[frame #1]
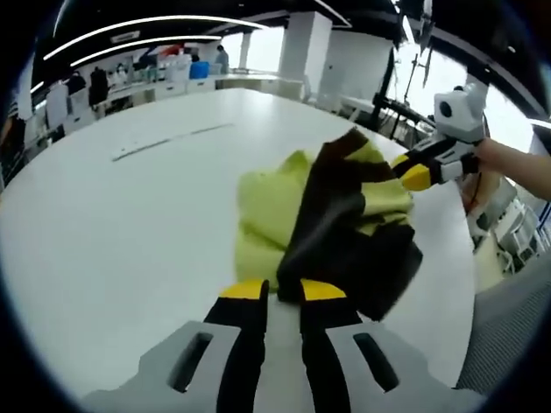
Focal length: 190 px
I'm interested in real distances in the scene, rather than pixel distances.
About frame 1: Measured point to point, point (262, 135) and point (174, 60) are 2.191 m apart.
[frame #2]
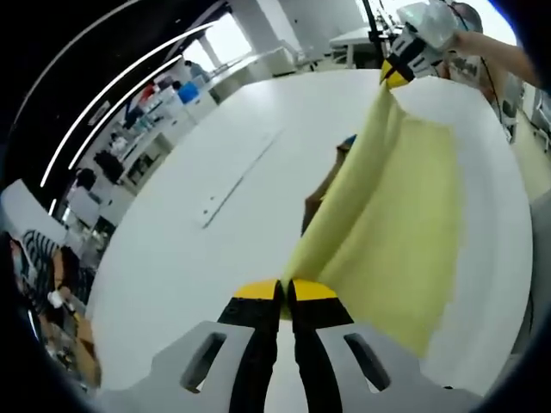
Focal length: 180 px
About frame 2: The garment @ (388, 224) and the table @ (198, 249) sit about 0.302 m from each other.
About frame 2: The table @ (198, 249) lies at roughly 0.298 m from the camera.
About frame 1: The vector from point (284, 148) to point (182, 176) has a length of 0.183 m.
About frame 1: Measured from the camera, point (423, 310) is 0.118 m away.
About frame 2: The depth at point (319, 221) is 0.139 m.
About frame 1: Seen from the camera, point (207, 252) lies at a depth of 0.153 m.
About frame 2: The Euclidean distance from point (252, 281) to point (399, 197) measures 0.221 m.
